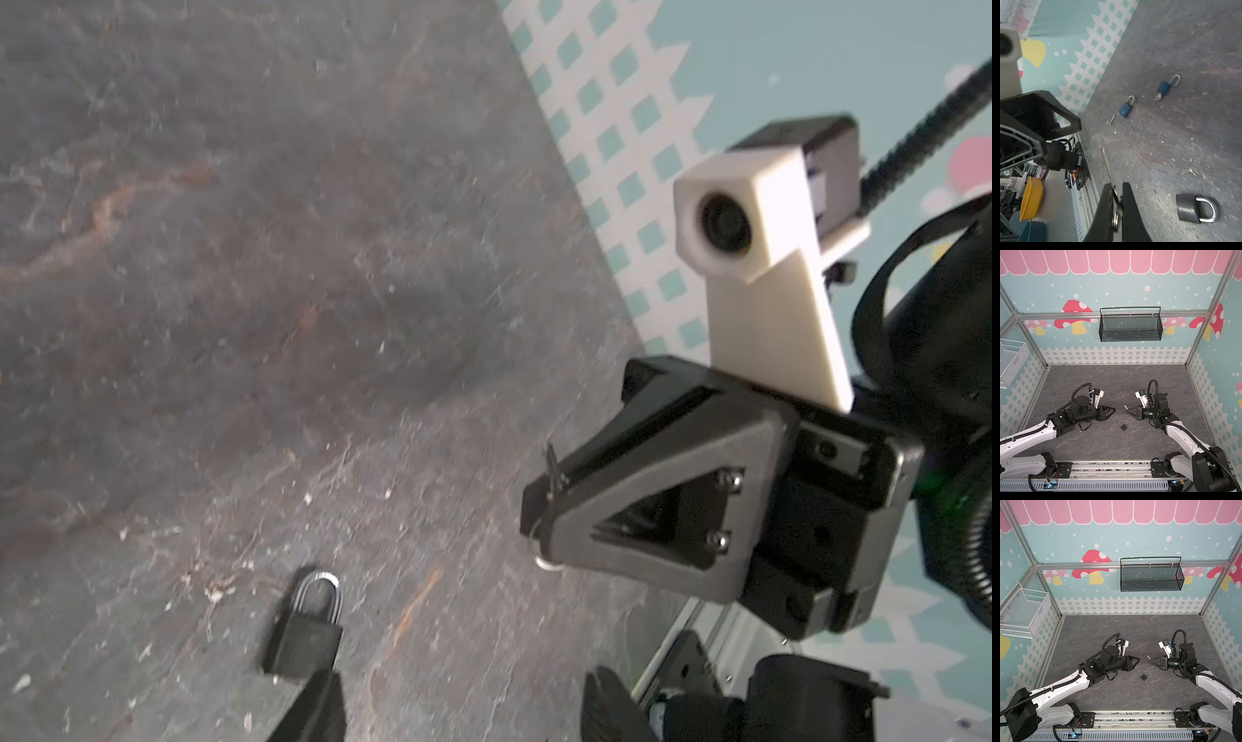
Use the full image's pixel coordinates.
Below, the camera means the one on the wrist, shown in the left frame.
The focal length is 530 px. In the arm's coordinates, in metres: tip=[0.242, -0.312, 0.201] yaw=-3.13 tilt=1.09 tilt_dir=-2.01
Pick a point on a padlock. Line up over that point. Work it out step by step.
Padlock: at (304, 630)
Going straight down, the gripper lands at: (161, 692)
Gap right in the picture ≈ 0.056 m
Gap up in the picture ≈ 0.024 m
Picture right, in the arm's axes = (cos(yaw), sin(yaw)) = (cos(-3.13), sin(-3.13)) = (-1.000, -0.012)
Picture up, in the arm's axes = (-sin(yaw), cos(yaw)) = (0.012, -1.000)
Move = gap right × picture right + gap up × picture up = 0.056 × (-1.000, -0.012) + 0.024 × (0.012, -1.000) = (-0.056, -0.025) m
New position = tip + move = (0.242, -0.312) + (-0.056, -0.025) = (0.186, -0.337) m
Length of the move = √((-0.056)² + (-0.025)²) = 0.061 m
Already lined up (within 0.02 m)? 0.061 ≥ 0.02, so no
